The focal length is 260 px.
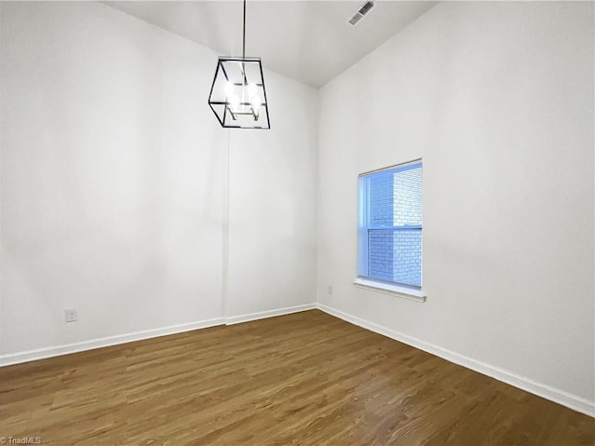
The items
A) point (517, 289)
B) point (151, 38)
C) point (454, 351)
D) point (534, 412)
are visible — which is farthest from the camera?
point (151, 38)

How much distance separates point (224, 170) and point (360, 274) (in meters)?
2.32

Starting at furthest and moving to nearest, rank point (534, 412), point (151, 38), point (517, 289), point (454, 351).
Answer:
point (151, 38), point (454, 351), point (517, 289), point (534, 412)

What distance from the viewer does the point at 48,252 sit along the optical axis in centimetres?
247

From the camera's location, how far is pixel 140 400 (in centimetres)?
181

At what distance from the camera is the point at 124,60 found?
9.41 ft

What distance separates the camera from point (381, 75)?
3.25 m

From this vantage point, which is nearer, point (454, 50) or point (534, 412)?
point (534, 412)

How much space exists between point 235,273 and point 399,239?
2.18 m

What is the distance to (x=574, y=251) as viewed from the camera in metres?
1.80

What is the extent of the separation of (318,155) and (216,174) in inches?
67.9

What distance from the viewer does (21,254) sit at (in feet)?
7.74

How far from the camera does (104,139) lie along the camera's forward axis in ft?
9.03

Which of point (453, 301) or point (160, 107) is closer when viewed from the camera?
point (453, 301)

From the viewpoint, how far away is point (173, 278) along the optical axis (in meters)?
3.12

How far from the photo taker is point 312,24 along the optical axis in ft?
9.91

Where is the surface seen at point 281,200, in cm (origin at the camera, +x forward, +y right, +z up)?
(395, -24, 34)

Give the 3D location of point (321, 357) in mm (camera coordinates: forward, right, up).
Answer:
(2497, 233, -1291)

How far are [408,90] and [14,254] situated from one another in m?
4.24

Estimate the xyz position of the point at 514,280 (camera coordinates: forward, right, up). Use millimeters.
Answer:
(2062, 1724, -458)

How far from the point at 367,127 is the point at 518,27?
1.61 metres

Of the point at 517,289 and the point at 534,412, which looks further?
the point at 517,289

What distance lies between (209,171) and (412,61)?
8.97ft
